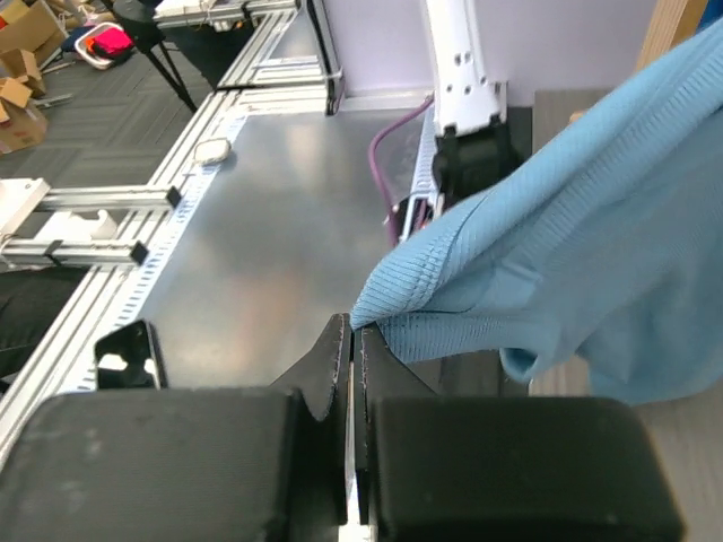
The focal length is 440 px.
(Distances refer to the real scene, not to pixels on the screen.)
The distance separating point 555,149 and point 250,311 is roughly 0.480 m.
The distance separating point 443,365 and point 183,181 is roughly 0.547 m.
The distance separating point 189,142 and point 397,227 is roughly 0.471 m.
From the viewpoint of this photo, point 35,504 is 0.029 m away.
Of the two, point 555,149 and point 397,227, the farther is point 397,227.
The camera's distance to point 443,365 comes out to 0.465 m.
